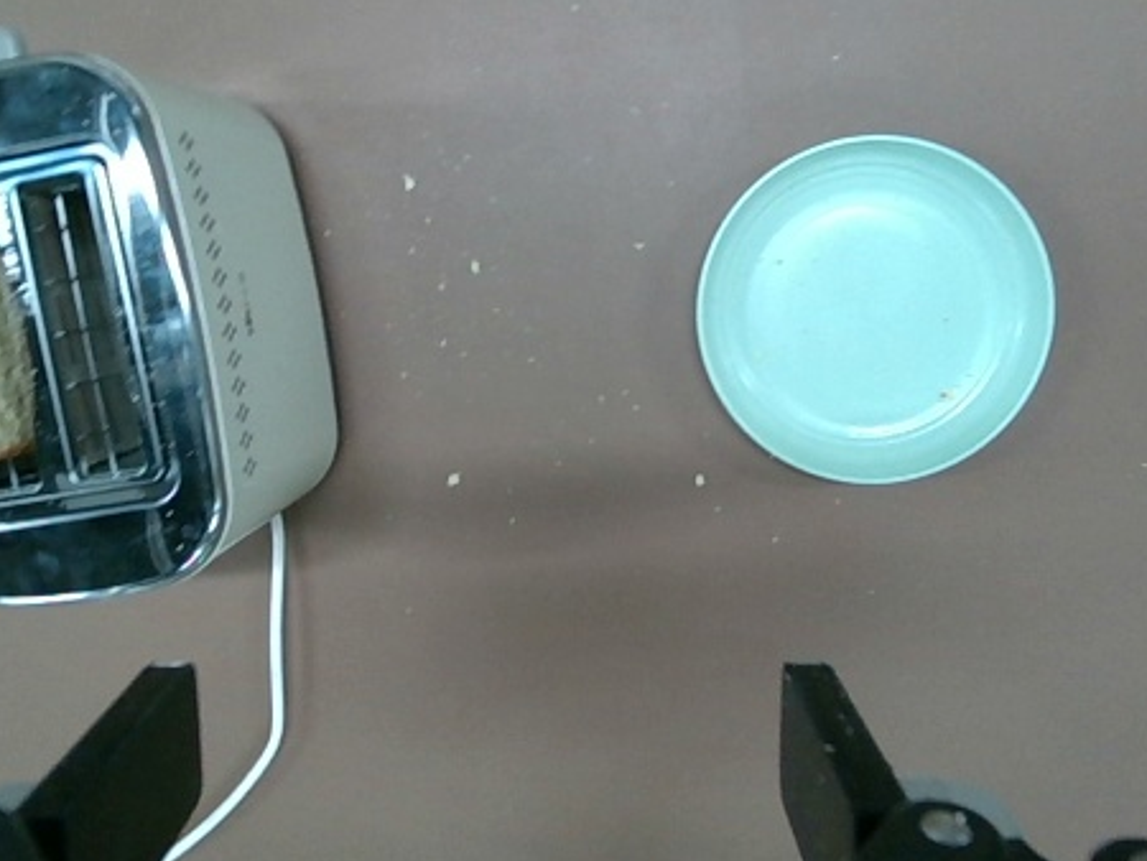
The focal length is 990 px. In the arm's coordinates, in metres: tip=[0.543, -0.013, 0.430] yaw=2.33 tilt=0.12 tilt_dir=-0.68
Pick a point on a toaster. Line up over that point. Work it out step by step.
Toaster: at (131, 199)
Where the gripper would land: (628, 339)
Offset right in the image ≈ -0.207 m
Offset up in the image ≈ 0.087 m
Image right, in the arm's axes = (cos(yaw), sin(yaw)) = (cos(2.33), sin(2.33)) = (-0.688, 0.725)
Image up, in the arm's axes = (-sin(yaw), cos(yaw)) = (-0.725, -0.688)
Move = offset right * image right + offset up * image up = -0.207 * (-0.688, 0.725) + 0.087 * (-0.725, -0.688) = (0.079, -0.210) m
New position = tip + move = (0.543, -0.013) + (0.079, -0.210) = (0.622, -0.223) m
Length of the move = sqrt(0.079^2 + (-0.210)^2) = 0.224 m
Lined up to begin with (within 0.02 m)? 0.224 >= 0.02, so no
